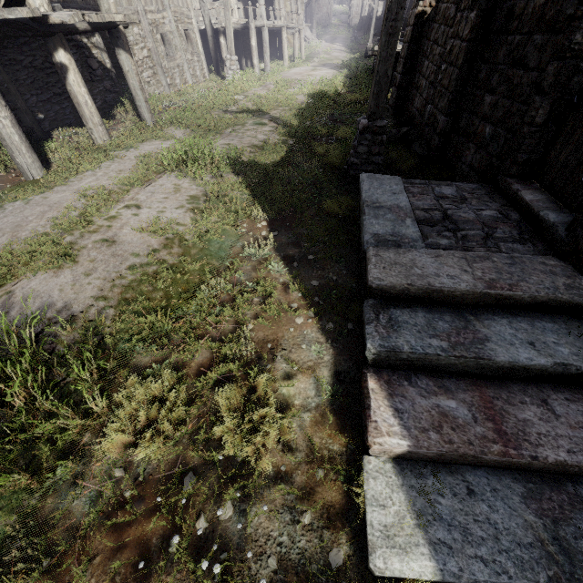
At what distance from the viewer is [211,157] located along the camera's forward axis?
22.2ft

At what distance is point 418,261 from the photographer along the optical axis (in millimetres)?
3355

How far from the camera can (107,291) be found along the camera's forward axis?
367 cm

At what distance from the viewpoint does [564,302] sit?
3072 mm

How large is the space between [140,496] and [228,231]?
3.69 m

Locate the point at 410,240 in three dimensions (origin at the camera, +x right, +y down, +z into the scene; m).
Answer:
(1.53, -0.66, 3.74)

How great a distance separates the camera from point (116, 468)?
2492mm

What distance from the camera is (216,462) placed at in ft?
8.39

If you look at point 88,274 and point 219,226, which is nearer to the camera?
point 88,274

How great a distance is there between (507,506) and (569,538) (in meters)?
0.41

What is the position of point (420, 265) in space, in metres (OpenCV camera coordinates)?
(1.46, -0.29, 3.29)

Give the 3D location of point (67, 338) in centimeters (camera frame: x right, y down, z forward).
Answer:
(-243, 51, 317)

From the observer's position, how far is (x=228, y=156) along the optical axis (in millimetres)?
6785

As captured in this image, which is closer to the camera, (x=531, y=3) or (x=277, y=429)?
(x=277, y=429)

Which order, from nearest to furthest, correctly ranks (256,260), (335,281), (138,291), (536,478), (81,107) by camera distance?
1. (536,478)
2. (138,291)
3. (335,281)
4. (256,260)
5. (81,107)

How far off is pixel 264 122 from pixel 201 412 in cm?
957

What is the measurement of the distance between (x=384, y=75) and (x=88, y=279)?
19.8 feet

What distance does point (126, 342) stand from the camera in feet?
10.7

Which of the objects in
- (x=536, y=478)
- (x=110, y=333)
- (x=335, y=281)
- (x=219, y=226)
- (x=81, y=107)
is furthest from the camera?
(x=81, y=107)

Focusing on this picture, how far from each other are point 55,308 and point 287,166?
5488 mm

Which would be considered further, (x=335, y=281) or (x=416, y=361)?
(x=335, y=281)

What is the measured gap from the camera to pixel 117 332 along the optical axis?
331 centimetres

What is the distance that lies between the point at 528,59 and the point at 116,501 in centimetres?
762
